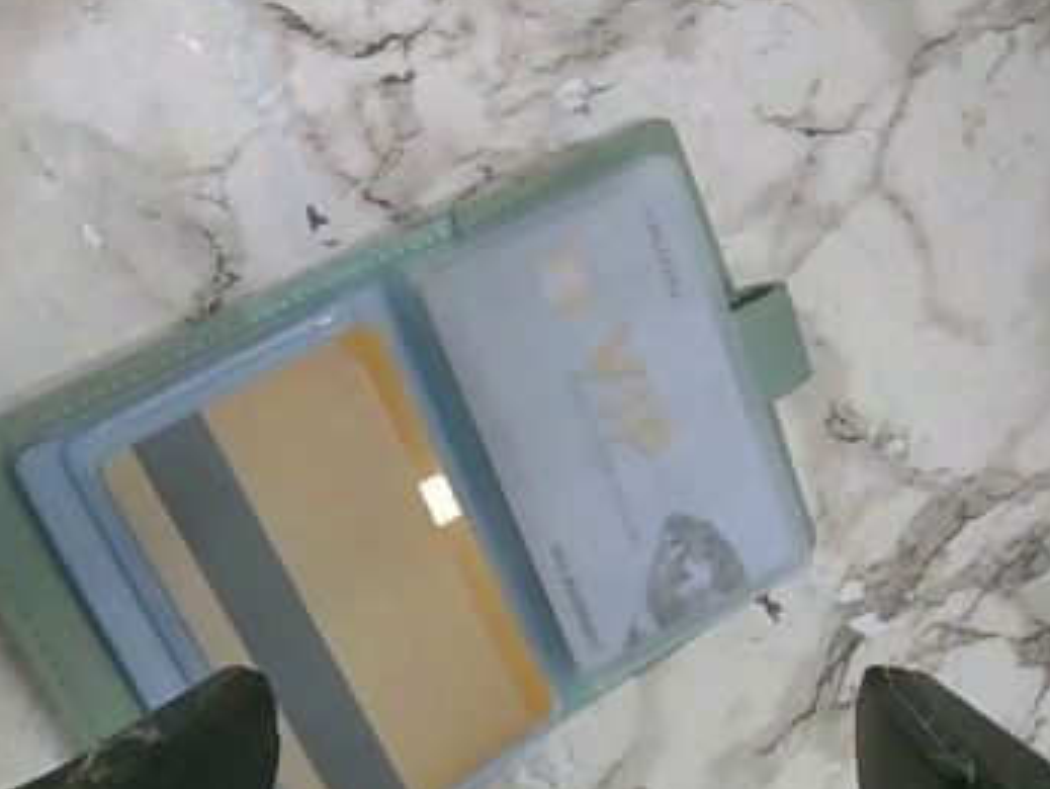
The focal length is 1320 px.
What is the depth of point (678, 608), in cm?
27.6
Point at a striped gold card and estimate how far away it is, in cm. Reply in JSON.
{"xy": [286, 499], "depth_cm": 22.7}
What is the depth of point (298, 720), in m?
0.23
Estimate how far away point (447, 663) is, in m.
0.25
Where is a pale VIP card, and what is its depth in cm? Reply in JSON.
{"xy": [581, 304], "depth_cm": 25.2}
